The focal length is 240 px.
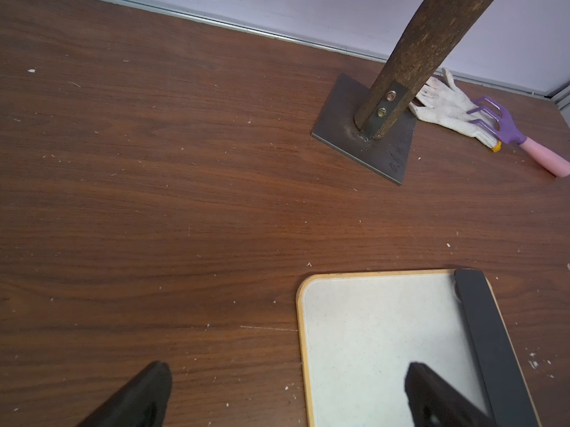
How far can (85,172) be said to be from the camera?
0.241 metres

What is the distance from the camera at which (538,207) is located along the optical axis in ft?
1.264

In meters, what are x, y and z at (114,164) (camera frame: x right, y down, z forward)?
(-0.176, -0.046, 0.250)

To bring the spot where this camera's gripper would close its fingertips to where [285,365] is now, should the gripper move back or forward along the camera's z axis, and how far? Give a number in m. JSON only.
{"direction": "forward", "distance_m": 0.118}

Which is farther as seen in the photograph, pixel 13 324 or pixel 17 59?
pixel 17 59

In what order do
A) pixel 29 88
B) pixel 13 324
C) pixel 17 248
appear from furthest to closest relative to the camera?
pixel 29 88
pixel 17 248
pixel 13 324

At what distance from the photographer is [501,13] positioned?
417 millimetres

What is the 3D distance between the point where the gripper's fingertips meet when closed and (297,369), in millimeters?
142

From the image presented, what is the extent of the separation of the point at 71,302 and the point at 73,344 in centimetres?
3.2

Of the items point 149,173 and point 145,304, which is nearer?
point 145,304

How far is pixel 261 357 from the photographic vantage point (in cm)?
20.9

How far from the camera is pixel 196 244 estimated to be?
0.235m

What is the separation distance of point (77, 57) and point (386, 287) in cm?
43.8

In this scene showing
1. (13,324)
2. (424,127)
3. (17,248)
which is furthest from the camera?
(424,127)

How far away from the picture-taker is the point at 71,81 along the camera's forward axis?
281 mm

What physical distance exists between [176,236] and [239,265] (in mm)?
68

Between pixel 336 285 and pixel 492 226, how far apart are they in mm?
267

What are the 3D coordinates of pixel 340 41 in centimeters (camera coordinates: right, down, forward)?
(9.7, -27.8, 42.9)

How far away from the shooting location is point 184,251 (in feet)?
0.755

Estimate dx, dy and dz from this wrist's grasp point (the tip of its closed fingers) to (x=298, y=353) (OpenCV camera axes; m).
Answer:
(0.012, 0.067, 0.124)

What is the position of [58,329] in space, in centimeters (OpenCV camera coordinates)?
(-17.9, 8.6, 18.6)

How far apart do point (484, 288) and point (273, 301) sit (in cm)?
26.3

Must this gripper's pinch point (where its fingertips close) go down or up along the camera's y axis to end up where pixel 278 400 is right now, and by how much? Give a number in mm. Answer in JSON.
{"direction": "down", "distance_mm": 95}

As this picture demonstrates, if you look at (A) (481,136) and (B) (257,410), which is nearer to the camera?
(B) (257,410)

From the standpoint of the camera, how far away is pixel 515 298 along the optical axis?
0.988 feet

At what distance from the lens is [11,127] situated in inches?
9.60

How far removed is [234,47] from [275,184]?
223 millimetres
